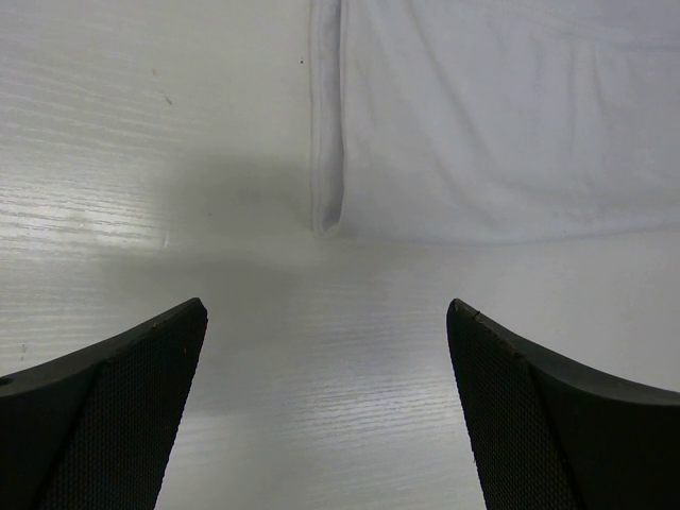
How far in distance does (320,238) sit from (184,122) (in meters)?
0.082

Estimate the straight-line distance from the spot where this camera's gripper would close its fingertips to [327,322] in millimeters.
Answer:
68

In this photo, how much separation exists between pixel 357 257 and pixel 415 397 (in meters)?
0.089

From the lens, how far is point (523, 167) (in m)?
0.248

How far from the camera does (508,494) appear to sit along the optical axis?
3.66 inches

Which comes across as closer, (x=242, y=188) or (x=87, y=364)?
(x=87, y=364)

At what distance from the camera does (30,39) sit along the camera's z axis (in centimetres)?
16.2

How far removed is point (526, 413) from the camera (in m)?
0.083

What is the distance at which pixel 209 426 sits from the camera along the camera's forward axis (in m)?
0.199

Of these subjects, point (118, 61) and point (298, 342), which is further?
point (298, 342)

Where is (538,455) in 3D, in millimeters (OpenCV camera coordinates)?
(38, 37, 78)

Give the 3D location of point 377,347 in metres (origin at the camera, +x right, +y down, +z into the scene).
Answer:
(0.020, 0.048, 0.227)

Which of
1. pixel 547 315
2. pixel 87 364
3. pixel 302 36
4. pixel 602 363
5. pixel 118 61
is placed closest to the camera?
pixel 87 364

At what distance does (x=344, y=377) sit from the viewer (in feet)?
0.726

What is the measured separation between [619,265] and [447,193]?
0.152 metres

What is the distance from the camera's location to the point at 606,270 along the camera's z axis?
0.283 metres

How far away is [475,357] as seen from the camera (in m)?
0.115

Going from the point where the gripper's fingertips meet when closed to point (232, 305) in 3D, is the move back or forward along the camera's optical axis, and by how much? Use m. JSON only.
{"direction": "forward", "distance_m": 0.049}

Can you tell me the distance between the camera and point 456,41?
228mm

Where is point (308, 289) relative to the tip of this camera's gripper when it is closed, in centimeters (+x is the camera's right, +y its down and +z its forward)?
(-1.0, -0.1, 6.1)

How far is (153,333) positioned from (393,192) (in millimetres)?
147

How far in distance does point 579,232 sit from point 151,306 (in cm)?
25.7

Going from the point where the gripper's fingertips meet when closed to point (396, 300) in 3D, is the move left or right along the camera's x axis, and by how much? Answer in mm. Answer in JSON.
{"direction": "right", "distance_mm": 37}

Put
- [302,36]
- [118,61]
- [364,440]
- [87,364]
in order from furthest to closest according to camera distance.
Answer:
1. [364,440]
2. [302,36]
3. [118,61]
4. [87,364]

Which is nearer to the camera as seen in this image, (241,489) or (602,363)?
(241,489)

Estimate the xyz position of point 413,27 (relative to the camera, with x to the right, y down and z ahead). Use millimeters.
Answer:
(39, -122, 218)

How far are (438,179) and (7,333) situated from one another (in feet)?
0.696
